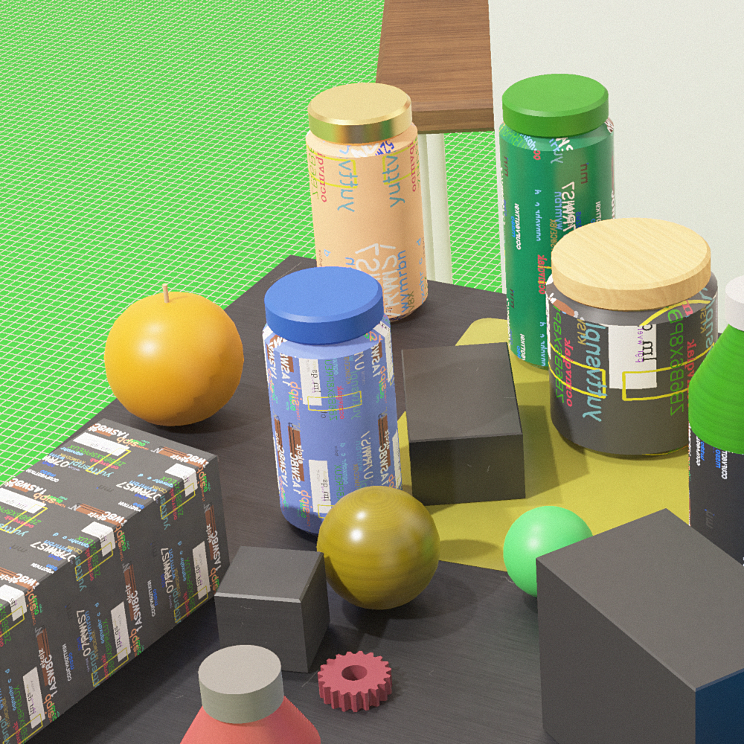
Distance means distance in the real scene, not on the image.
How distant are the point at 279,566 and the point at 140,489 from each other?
72mm

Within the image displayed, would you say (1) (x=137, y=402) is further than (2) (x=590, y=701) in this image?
Yes

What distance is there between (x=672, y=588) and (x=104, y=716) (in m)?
0.265

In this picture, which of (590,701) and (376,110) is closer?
(590,701)

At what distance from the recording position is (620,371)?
1155mm

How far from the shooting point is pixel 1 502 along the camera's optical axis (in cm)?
105.4

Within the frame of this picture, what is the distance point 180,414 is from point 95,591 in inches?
8.12

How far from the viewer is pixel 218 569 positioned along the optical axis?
3.611 feet

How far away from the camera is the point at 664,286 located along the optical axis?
1.137 metres

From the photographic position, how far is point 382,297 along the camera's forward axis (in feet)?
3.604

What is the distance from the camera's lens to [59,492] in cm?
105.8

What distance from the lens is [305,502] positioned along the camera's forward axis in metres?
1.128

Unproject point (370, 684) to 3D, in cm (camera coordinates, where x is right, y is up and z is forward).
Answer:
(-0.1, -13.6, 101.9)

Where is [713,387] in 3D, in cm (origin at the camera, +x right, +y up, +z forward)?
(14.6, -0.7, 100.3)

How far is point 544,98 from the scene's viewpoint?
1.210 meters

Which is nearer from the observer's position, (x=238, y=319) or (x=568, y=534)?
(x=568, y=534)

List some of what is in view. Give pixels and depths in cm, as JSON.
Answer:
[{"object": "cube", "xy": [274, 603], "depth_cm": 102.9}]

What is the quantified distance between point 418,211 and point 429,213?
28.89 inches
